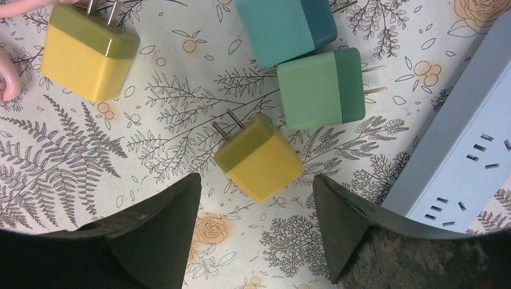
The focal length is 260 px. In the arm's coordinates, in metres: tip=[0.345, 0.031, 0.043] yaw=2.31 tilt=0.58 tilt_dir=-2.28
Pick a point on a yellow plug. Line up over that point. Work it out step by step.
Yellow plug: pixel (89, 47)
Where the gripper would land: (258, 170)
Error right in the image ~ -0.095 m
Error up in the image ~ 0.073 m
Image right, in the arm's axes = (cos(yaw), sin(yaw)) = (cos(2.31), sin(2.31)) = (-0.674, 0.739)
Image up, in the arm's axes = (-sin(yaw), cos(yaw)) = (-0.739, -0.674)
Move = error right * image right + error up * image up = -0.095 * (-0.674, 0.739) + 0.073 * (-0.739, -0.674) = (0.010, -0.119) m
Goal = tip + move = (0.345, 0.031) + (0.010, -0.119) = (0.355, -0.088) m
Length of the move = sqrt(0.010**2 + (-0.119)**2) = 0.119 m
Lined up before moving (within 0.02 m)? 0.119 >= 0.02, so no
